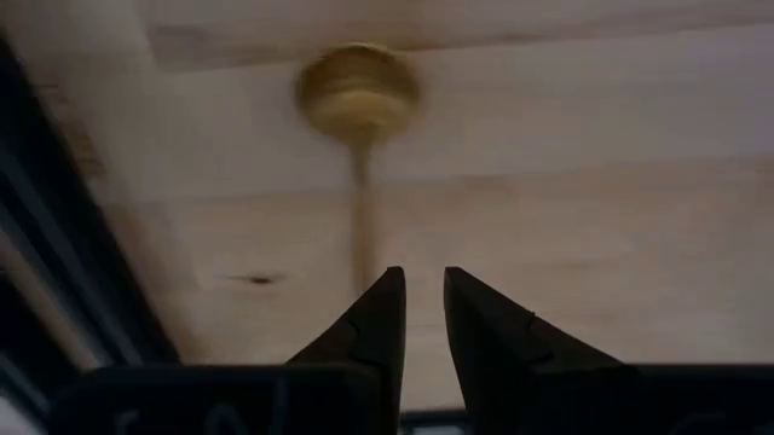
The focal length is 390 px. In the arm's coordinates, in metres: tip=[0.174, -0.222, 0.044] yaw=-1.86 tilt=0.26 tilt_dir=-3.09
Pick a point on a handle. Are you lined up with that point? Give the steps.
Handle: pixel (362, 218)
Going straight down, the gripper lands at: (401, 183)
Error right in the image ≈ -0.017 m
Error up in the image ≈ -0.017 m
Image right, in the arm's axes = (cos(yaw), sin(yaw)) = (cos(-1.86), sin(-1.86)) = (-0.285, -0.958)
Image up, in the arm's axes = (-sin(yaw), cos(yaw)) = (0.958, -0.285)
Move = error right × image right + error up × image up = -0.017 × (-0.285, -0.958) + (-0.017) × (0.958, -0.285) = (-0.011, 0.021) m
Target = tip + move = (0.174, -0.222) + (-0.011, 0.021) = (0.163, -0.201) m
Distance to move = √((-0.011)² + 0.021²) = 0.024 m
Lined up (within 0.02 m)? 0.024 ≥ 0.02, so no
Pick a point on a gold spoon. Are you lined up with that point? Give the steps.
Gold spoon: pixel (359, 97)
Going straight down, the gripper lands at: (401, 183)
Error right in the image ≈ -0.015 m
Error up in the image ≈ 0.037 m
Image right, in the arm's axes = (cos(yaw), sin(yaw)) = (cos(-1.86), sin(-1.86)) = (-0.285, -0.958)
Image up, in the arm's axes = (-sin(yaw), cos(yaw)) = (0.958, -0.285)
Move = error right × image right + error up × image up = -0.015 × (-0.285, -0.958) + 0.037 × (0.958, -0.285) = (0.040, 0.004) m
Target = tip + move = (0.174, -0.222) + (0.040, 0.004) = (0.214, -0.218) m
Distance to move = √(0.040² + 0.004²) = 0.040 m
Lined up (within 0.02 m)? 0.040 ≥ 0.02, so no
